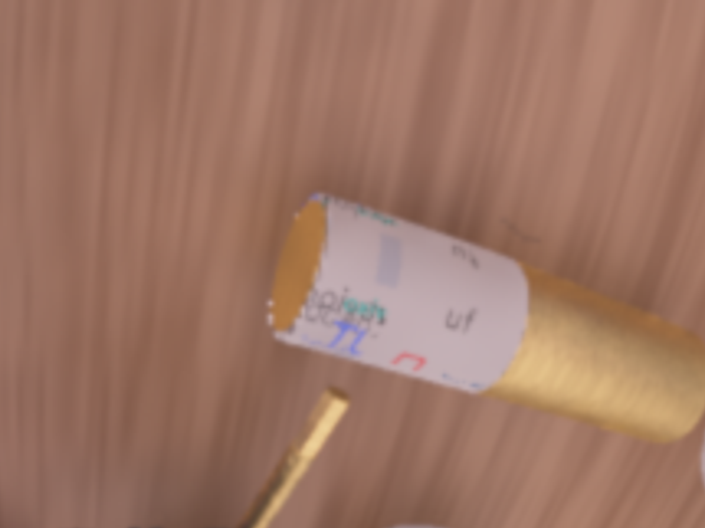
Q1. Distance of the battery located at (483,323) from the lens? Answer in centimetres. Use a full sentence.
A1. Relative to the camera, the battery located at (483,323) sits at a depth of 8.7 centimeters.

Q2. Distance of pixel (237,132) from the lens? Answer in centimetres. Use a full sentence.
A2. Relative to the camera, pixel (237,132) sits at a depth of 9.0 centimeters.

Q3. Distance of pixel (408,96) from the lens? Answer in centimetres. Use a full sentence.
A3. Relative to the camera, pixel (408,96) sits at a depth of 9.2 centimeters.

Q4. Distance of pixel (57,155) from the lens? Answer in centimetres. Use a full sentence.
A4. Relative to the camera, pixel (57,155) sits at a depth of 8.6 centimeters.

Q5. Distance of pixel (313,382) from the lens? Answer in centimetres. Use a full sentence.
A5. Relative to the camera, pixel (313,382) sits at a depth of 10.7 centimeters.

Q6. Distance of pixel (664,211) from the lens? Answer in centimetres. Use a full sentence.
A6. Relative to the camera, pixel (664,211) sits at a depth of 10.8 centimeters.

